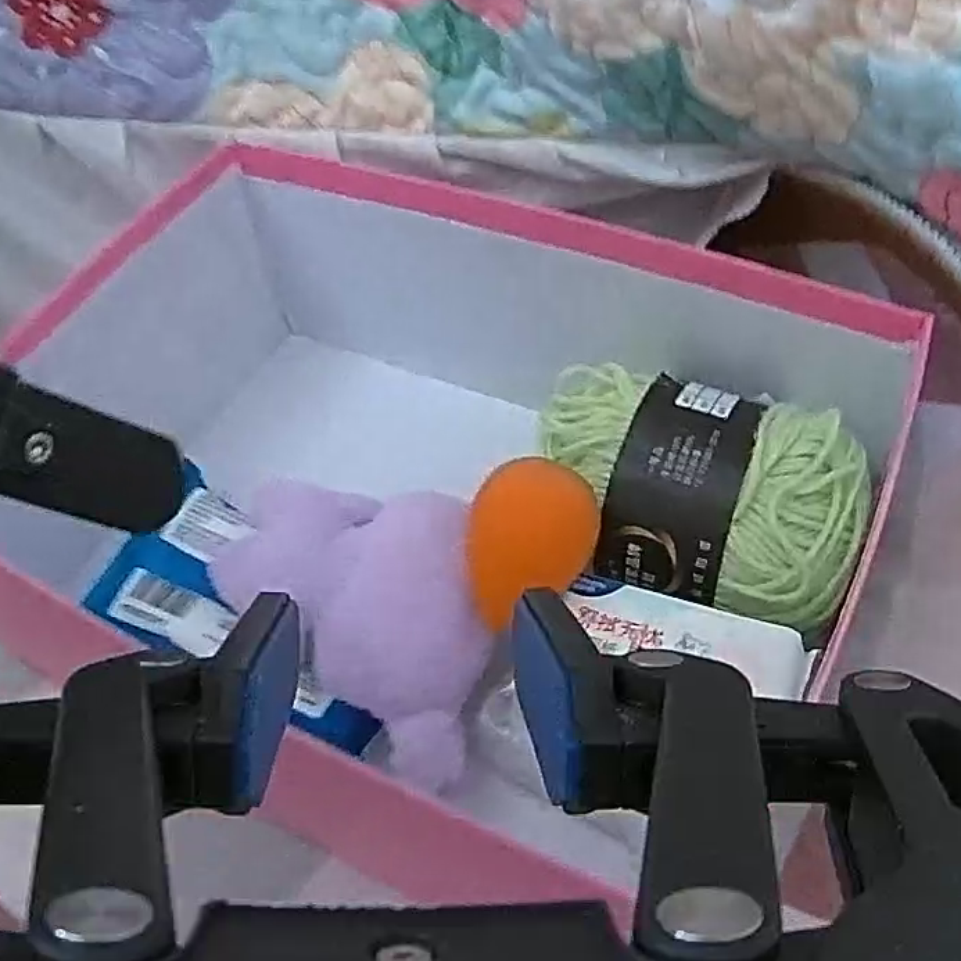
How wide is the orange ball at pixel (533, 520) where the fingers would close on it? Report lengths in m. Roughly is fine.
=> ~0.04 m
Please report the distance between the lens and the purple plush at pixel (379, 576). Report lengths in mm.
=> ~325 mm
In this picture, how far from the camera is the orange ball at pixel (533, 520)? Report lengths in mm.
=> ~303 mm
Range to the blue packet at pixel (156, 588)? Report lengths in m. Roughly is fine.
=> ~0.36 m
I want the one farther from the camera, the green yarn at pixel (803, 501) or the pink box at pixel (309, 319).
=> The pink box
